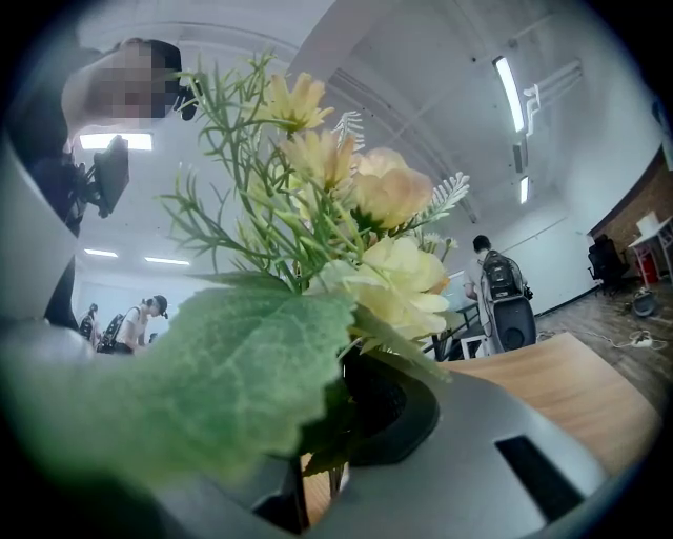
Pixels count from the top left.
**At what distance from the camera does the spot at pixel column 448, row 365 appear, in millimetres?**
716 millimetres

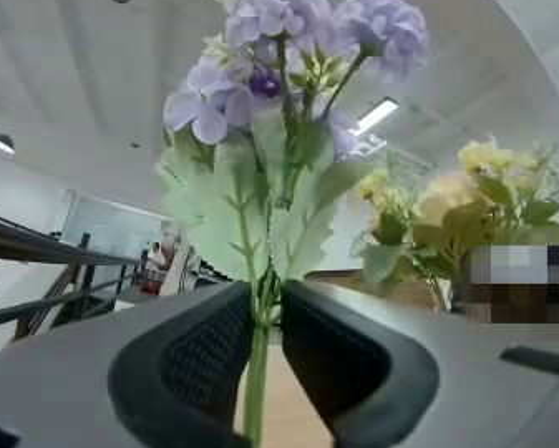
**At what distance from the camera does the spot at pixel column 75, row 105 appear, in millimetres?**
3705 millimetres

